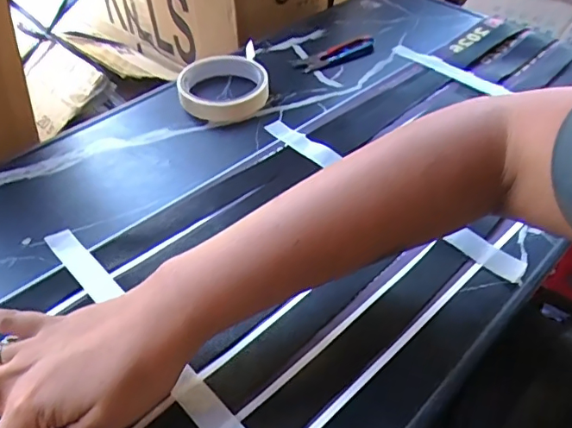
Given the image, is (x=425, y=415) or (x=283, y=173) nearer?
(x=425, y=415)

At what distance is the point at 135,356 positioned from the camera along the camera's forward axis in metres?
0.266

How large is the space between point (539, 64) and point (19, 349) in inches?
21.63

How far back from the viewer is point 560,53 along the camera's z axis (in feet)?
1.776

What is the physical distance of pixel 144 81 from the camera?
0.746 meters

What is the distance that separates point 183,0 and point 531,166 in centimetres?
58.6

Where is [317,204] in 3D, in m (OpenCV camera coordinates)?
(0.018, -0.006, 0.290)

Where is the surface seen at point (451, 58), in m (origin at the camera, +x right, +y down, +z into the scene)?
(0.184, -0.173, 0.567)

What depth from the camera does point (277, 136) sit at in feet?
1.578

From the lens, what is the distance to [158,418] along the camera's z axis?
0.296 m

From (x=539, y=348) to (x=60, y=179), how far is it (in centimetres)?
48.5

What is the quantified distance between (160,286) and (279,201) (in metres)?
0.081

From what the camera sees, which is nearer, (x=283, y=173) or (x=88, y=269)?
(x=88, y=269)

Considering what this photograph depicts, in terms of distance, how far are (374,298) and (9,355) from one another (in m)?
0.224

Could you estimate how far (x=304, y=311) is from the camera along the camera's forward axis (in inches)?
13.71

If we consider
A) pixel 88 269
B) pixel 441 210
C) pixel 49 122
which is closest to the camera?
pixel 441 210

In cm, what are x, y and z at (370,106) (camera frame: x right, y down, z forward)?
(8.4, -10.7, 51.2)

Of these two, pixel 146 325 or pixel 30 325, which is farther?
pixel 30 325

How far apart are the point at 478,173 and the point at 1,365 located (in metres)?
0.286

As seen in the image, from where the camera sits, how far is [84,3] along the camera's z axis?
91.9cm

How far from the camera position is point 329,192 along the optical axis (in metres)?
0.290

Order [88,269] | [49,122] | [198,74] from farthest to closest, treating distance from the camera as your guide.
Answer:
[49,122] → [198,74] → [88,269]

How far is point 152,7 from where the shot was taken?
30.90 inches
